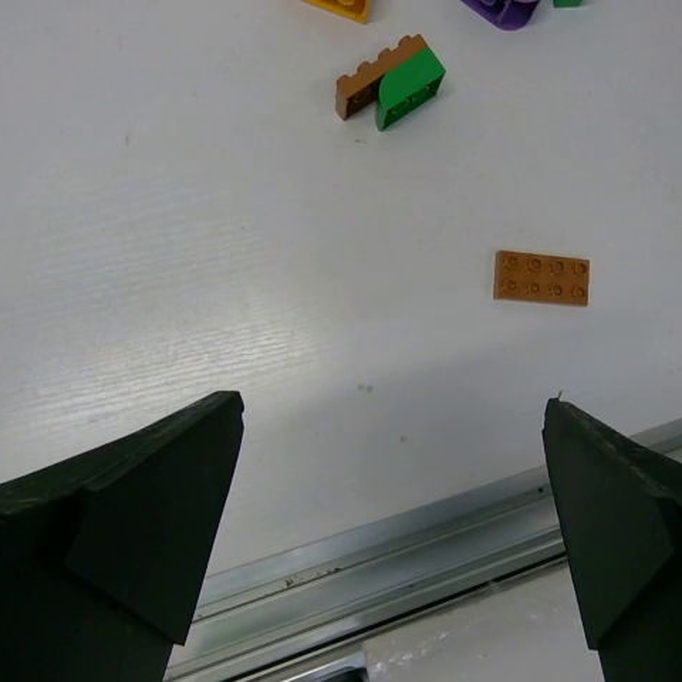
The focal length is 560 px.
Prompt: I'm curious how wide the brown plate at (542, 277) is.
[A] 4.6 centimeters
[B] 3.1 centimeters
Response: B

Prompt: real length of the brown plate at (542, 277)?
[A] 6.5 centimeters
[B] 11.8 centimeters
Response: A

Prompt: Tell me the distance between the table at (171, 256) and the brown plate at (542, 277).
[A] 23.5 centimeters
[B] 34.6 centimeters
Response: A

